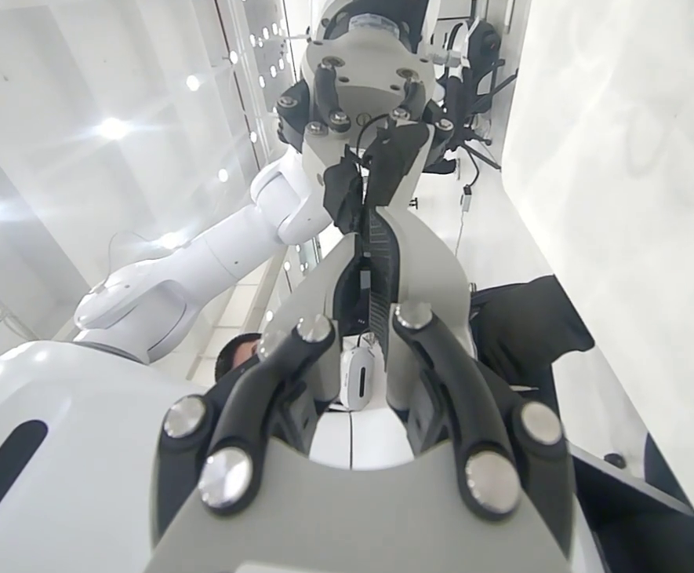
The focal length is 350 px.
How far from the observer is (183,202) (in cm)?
490.3

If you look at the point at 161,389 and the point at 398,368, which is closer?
the point at 398,368

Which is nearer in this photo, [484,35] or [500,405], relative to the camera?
[500,405]

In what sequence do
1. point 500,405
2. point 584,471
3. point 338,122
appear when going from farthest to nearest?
point 584,471 → point 338,122 → point 500,405

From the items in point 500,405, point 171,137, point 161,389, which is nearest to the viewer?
point 500,405

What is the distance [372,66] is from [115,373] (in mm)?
381

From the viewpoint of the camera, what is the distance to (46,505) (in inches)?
11.83

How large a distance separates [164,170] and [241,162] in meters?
1.557

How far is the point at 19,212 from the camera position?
138.46 inches

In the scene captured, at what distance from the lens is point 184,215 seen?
16.200 ft

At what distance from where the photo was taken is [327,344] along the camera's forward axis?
91mm

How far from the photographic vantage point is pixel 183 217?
16.142 feet

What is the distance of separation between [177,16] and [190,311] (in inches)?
222.06

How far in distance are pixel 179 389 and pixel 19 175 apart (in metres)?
4.341

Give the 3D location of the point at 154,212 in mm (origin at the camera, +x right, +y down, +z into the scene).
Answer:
(-2482, -996, 4521)

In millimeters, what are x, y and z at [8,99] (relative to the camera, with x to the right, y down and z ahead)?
(-3158, -1763, 3156)

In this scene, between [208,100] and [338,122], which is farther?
[208,100]

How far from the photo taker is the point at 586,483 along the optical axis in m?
0.442

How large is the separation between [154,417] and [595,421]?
161.4 centimetres

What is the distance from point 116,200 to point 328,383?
5.026 meters

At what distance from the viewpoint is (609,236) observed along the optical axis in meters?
0.269

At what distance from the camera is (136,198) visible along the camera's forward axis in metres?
4.383

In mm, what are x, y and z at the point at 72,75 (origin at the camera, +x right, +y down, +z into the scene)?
(-2909, -2247, 3513)
